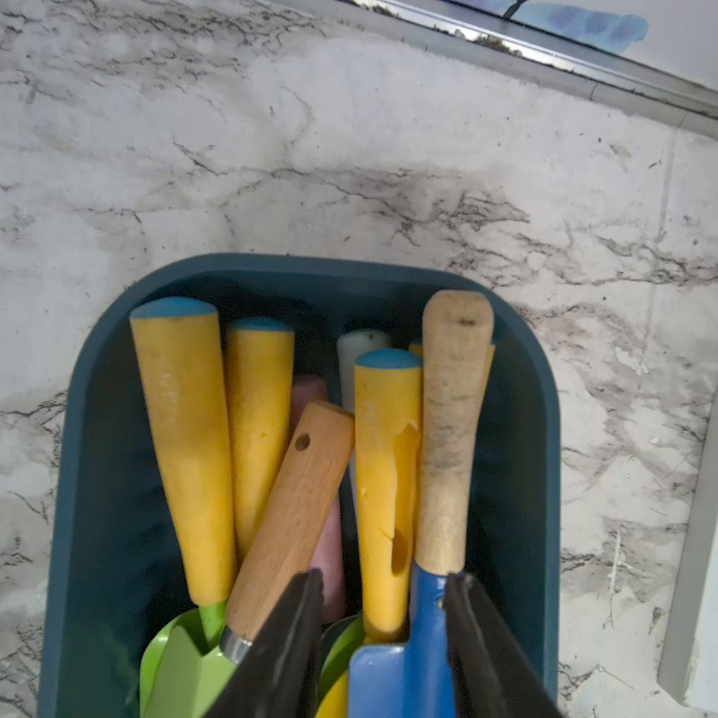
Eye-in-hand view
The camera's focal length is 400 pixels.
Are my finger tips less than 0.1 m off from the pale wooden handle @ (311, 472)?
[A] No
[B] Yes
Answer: [B]
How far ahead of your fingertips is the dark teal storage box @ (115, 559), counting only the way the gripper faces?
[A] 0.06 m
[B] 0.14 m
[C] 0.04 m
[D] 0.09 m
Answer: [C]
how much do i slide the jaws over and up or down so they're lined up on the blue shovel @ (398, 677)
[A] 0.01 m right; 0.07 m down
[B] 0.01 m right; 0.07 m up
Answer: [A]
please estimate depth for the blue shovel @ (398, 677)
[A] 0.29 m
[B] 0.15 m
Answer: [B]
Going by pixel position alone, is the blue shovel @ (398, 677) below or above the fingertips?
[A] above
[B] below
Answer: [B]
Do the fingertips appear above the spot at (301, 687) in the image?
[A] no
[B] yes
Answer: [B]
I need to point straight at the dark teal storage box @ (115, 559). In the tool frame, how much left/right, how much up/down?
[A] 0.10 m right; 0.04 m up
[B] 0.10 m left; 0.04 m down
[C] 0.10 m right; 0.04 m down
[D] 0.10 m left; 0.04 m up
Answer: [B]
